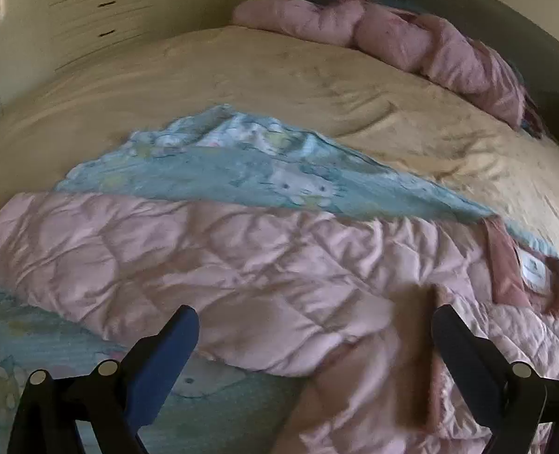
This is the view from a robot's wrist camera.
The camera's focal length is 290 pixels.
**Question:** Let me know the depth of pixel (494,201).
A: 0.749 m
B: 0.448 m
**Answer:** B

**Question:** What's the camera depth reading for pixel (249,140)?
A: 0.839 m
B: 0.428 m
**Answer:** B

**Question:** Estimate the extra distance from the camera to pixel (198,220) compared with pixel (337,391).
A: 0.314 m
B: 0.556 m
C: 0.177 m
D: 0.100 m
**Answer:** D

**Question:** Does pixel (345,392) fall at a range of less than 0.24 m from the camera?
A: Yes
B: No
**Answer:** A

